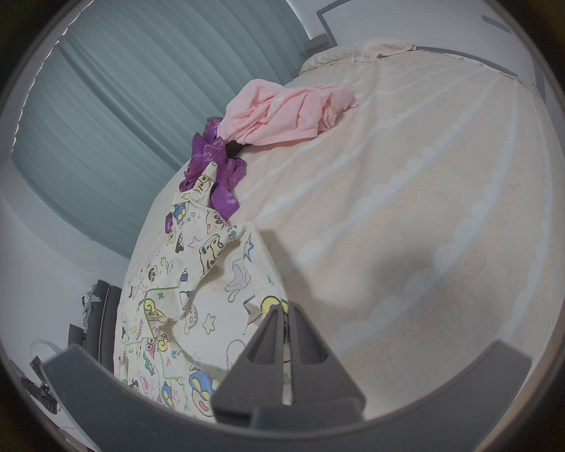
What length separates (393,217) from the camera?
0.350 feet

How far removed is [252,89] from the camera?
0.258 m

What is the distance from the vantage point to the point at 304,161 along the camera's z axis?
20.6 cm

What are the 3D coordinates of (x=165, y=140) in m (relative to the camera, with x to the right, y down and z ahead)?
(-1.018, -0.746, 1.015)

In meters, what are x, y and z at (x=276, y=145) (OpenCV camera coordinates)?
(-0.012, -0.161, 0.282)

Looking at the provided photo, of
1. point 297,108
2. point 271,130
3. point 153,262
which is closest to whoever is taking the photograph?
point 297,108

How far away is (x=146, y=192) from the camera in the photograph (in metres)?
1.200

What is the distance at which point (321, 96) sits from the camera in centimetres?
18.4

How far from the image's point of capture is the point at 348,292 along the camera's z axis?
98mm

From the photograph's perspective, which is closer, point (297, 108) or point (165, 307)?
point (165, 307)

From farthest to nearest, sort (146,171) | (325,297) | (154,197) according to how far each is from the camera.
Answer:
(154,197)
(146,171)
(325,297)

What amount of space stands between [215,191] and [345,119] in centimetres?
26.2

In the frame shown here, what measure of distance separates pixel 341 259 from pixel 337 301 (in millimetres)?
32

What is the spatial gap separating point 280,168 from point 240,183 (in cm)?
9.2

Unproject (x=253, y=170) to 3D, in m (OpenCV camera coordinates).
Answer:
(-0.054, -0.105, 0.276)

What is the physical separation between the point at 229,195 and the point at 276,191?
3.60 inches

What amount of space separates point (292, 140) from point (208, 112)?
1311mm

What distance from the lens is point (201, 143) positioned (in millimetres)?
349

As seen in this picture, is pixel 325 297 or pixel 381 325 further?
pixel 325 297

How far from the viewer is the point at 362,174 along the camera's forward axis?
143 millimetres

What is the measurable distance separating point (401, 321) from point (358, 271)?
0.149 feet

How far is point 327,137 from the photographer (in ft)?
0.694

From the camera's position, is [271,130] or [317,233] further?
[271,130]
